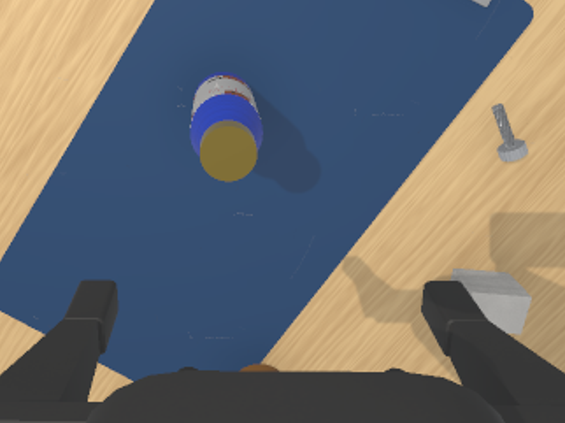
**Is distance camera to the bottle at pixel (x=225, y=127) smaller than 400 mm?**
yes

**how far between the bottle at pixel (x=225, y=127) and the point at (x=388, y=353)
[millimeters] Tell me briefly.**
Estimated: 299 mm.

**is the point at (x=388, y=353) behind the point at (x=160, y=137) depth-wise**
yes

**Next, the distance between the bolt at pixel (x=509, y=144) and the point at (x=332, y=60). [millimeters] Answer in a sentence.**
That's roughly 142 mm.

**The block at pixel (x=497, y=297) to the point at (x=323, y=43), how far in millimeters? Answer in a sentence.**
That's roughly 226 mm.

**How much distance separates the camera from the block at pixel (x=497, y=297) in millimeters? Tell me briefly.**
Maybe 490 mm.

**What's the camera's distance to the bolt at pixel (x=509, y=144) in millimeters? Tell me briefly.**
Approximately 474 mm.

